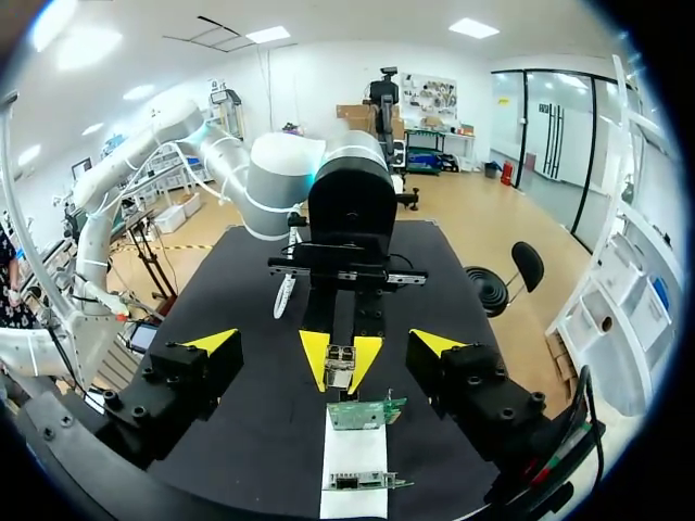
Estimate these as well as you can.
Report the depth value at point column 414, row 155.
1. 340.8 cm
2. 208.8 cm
1.
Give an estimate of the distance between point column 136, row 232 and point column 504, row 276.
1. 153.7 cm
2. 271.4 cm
2.
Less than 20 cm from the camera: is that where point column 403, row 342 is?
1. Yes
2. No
2.
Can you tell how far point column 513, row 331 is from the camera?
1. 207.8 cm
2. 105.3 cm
2.
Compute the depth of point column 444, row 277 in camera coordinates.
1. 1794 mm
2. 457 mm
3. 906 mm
2.
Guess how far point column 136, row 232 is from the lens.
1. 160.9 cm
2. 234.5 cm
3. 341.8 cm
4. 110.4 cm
4.
